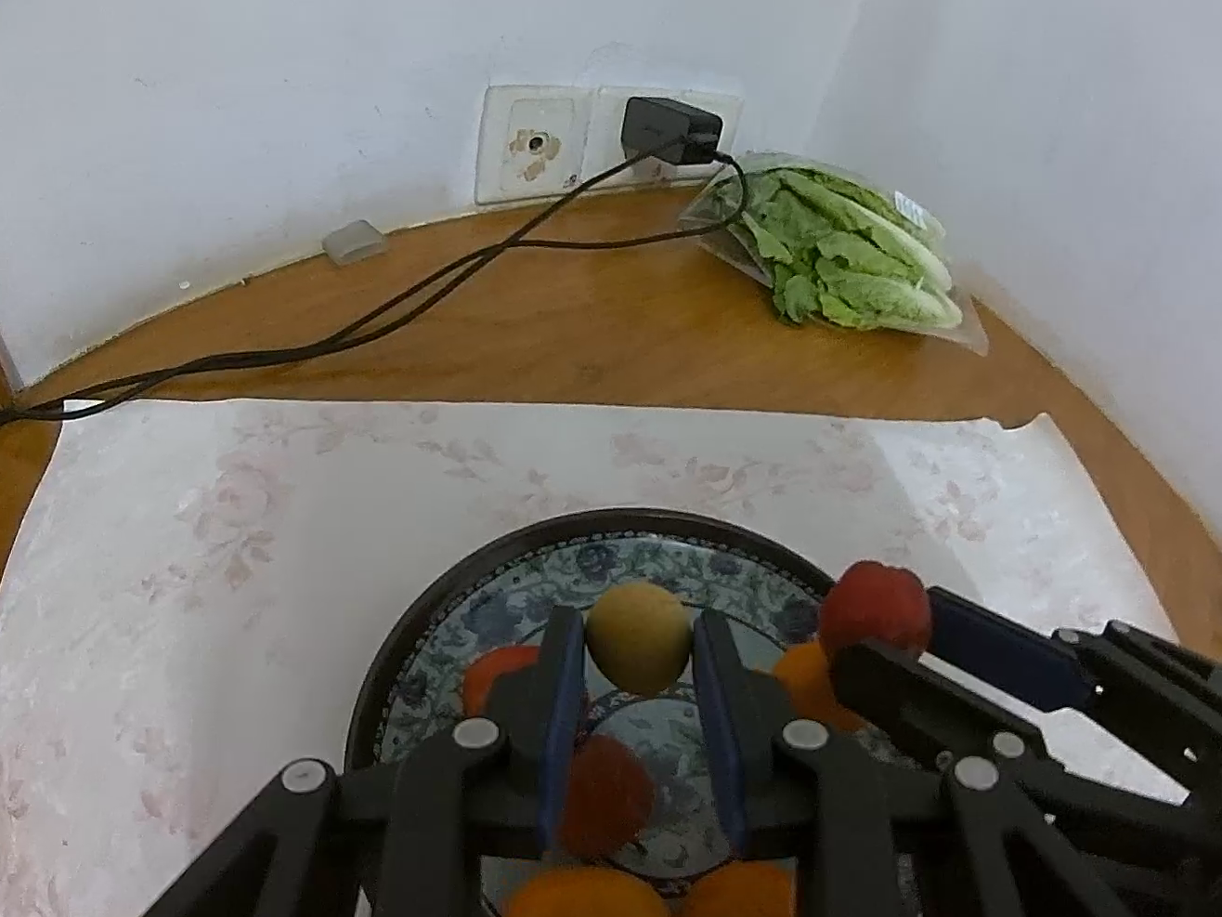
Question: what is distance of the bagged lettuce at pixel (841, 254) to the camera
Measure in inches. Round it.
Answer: Approximately 13in.

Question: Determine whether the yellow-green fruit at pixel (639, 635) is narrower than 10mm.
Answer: No.

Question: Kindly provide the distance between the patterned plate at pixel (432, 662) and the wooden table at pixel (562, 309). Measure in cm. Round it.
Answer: Approximately 21cm.

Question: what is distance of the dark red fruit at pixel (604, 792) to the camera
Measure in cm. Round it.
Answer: Approximately 12cm.

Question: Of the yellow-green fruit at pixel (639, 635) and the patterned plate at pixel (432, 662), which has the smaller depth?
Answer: The yellow-green fruit.

